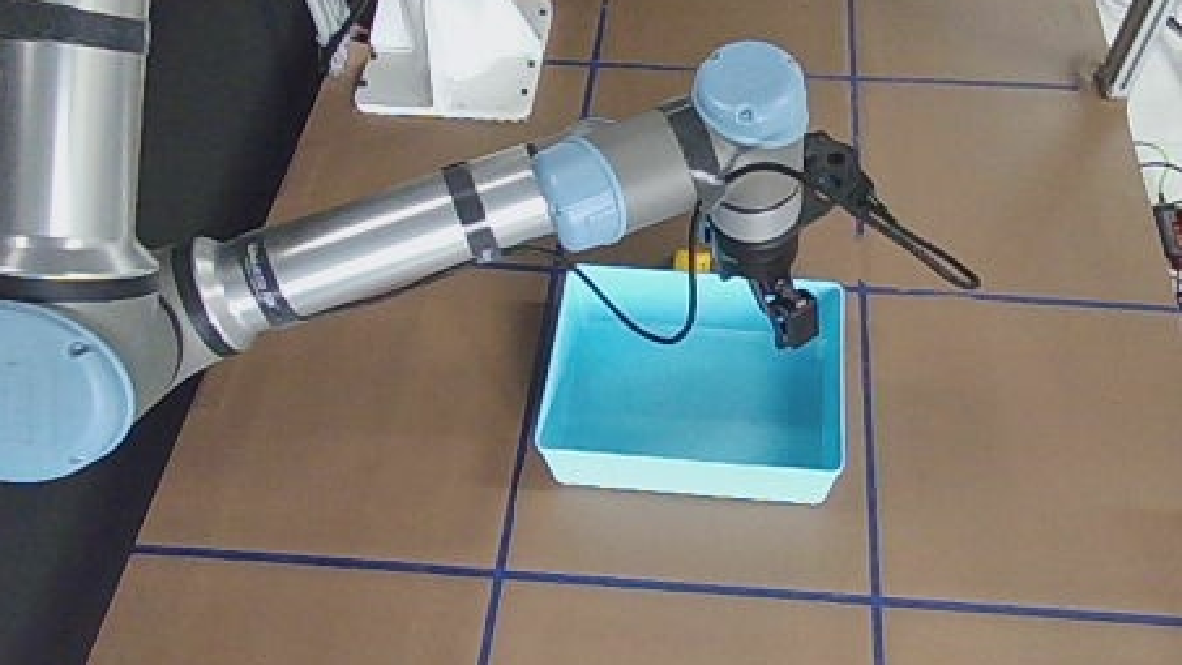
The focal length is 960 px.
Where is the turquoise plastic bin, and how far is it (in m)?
(721, 410), 1.129 m
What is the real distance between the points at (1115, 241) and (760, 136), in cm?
83.2
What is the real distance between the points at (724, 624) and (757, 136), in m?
0.57
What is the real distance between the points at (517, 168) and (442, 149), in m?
0.67
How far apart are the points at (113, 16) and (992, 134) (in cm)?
114.9
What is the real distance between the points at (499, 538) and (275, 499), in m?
0.26
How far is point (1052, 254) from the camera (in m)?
1.27
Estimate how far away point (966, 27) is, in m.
1.53
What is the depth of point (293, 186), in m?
1.34
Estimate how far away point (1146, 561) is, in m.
1.03
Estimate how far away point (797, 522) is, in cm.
105.7
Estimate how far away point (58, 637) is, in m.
1.08
